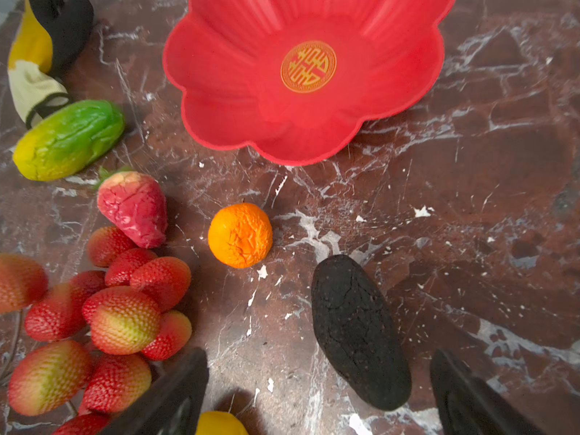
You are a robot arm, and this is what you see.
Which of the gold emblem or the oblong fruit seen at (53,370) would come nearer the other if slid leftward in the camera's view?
the gold emblem
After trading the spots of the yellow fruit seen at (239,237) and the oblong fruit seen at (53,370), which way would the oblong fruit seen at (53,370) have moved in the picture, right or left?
right
